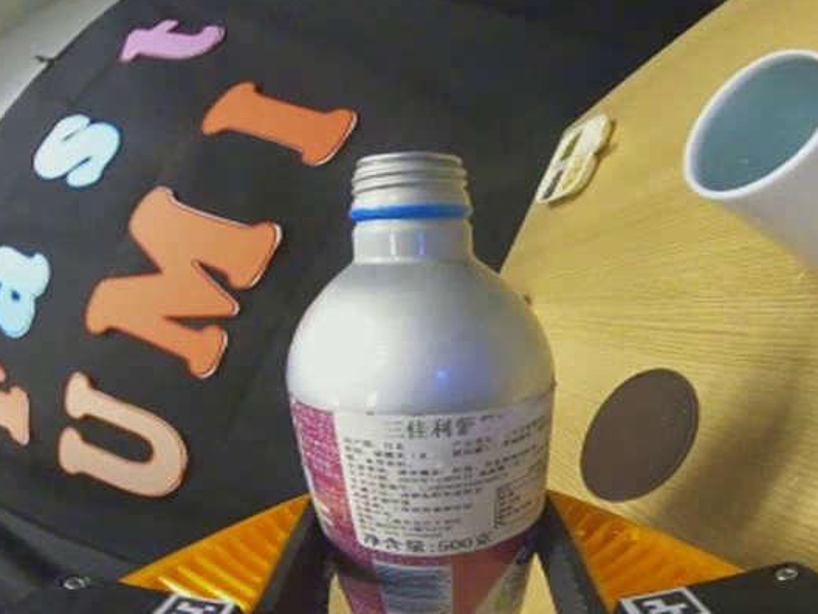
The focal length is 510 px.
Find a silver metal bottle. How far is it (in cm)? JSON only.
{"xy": [419, 371], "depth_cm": 9.9}
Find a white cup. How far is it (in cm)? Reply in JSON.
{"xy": [811, 158], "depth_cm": 8.9}
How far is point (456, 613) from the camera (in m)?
0.115
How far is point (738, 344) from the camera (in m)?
0.202
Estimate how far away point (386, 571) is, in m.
0.113
